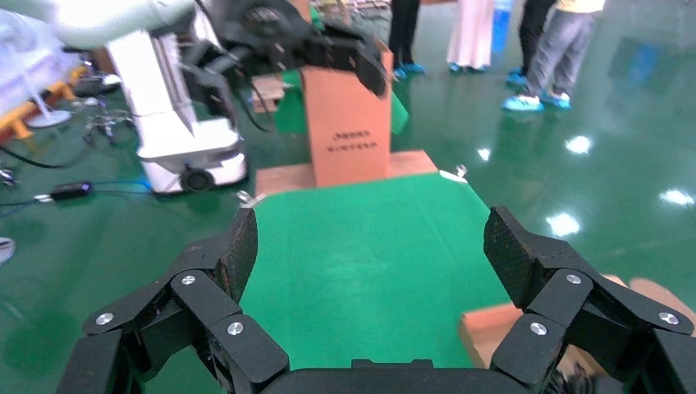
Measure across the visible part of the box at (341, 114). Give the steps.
Real span ≈ 35.7 cm
Opposite edges: (307, 119), (390, 109)
Apparent span = √((390 - 307)² + (119 - 109)²) = 84 px
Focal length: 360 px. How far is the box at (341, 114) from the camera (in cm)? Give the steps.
Depth = focal length · real span / apparent span = 360 · 35.7 / 84 = 153.0 cm
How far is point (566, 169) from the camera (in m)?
2.003
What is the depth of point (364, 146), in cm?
161.8
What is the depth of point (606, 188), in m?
1.847
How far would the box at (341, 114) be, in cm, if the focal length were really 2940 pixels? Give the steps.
Depth = focal length · real span / apparent span = 2940 · 35.7 / 84 = 1249.5 cm
